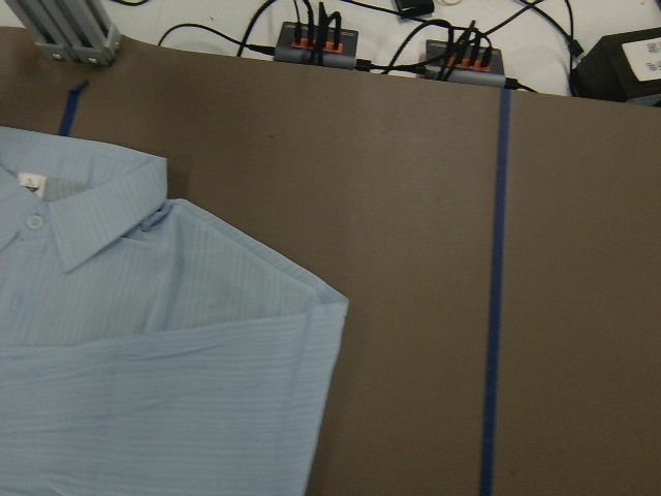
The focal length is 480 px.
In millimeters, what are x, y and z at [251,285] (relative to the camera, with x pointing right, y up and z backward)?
(-68, -33, -402)

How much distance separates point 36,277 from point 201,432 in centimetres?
18.8

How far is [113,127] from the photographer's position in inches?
17.07

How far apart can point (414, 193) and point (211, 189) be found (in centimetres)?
18.2

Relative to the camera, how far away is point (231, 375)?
383 millimetres

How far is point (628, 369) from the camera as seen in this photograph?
39.8 cm

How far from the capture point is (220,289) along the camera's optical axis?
0.400m

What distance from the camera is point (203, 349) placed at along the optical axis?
1.269 ft

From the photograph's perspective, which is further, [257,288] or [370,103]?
[370,103]

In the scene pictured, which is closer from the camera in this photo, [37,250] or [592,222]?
[37,250]

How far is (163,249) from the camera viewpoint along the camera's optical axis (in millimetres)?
407

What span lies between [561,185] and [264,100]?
0.286m

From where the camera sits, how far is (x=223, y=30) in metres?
0.583

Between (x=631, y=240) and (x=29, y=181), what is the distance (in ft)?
1.760

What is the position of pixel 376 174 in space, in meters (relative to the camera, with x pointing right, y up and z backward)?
(0.041, 0.066, -0.434)

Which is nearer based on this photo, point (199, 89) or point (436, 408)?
point (436, 408)

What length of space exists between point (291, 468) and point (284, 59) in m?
0.423

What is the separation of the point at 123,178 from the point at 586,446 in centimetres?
44.7

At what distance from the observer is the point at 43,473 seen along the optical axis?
35.4cm

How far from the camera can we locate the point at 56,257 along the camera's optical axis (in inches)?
15.77

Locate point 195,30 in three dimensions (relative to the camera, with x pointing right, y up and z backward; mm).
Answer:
(-166, 263, -581)
